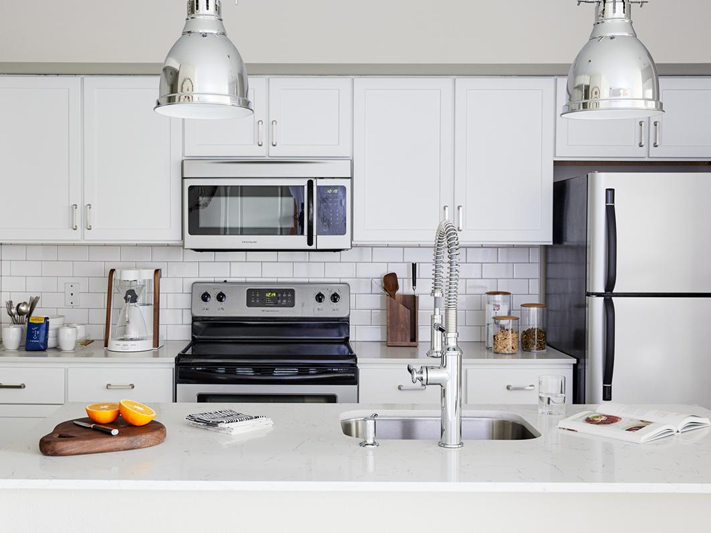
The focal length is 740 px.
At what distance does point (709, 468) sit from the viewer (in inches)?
73.3

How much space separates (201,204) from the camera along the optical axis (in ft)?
12.2

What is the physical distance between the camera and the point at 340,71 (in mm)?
3705

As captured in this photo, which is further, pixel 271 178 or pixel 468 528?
pixel 271 178

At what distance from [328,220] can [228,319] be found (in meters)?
0.86

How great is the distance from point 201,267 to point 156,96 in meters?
0.97

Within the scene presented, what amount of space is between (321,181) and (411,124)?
21.5 inches

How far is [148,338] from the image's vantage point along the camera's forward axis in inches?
149

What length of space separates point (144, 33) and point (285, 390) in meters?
1.86

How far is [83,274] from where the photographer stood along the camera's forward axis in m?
4.15

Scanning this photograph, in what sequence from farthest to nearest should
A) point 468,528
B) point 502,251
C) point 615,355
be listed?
point 502,251 > point 615,355 > point 468,528

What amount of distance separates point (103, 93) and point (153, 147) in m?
0.37

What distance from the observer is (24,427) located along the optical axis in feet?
11.7

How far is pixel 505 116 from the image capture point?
12.3 ft

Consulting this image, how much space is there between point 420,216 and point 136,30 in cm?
166

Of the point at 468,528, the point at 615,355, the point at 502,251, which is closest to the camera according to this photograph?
the point at 468,528

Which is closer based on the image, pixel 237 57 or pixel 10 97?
pixel 237 57

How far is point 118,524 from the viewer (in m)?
1.83

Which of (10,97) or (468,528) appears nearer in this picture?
(468,528)

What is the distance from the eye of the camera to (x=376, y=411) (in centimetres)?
244

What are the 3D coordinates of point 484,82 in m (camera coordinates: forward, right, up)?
(3.75, 0.65, 0.93)

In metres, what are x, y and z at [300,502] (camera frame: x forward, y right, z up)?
(1.85, -0.14, -0.59)

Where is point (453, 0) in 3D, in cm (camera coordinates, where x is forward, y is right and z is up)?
(359, 48, 129)
